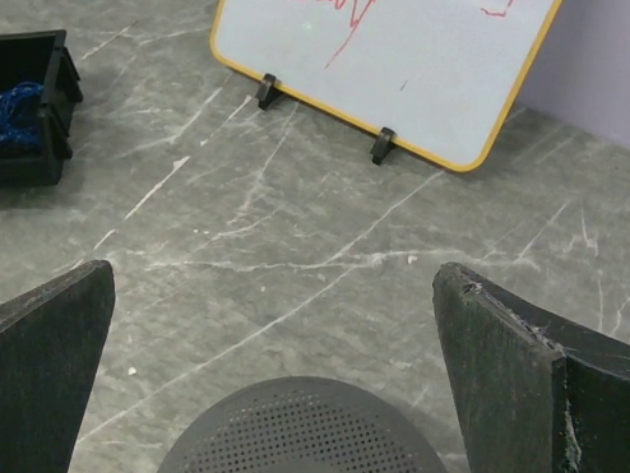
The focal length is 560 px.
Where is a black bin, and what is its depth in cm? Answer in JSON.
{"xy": [8, 92], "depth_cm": 63.8}
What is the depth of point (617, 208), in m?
0.550
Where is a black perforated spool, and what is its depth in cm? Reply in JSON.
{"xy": [301, 434], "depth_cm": 36.5}
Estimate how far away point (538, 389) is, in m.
0.086
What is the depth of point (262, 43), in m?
0.631
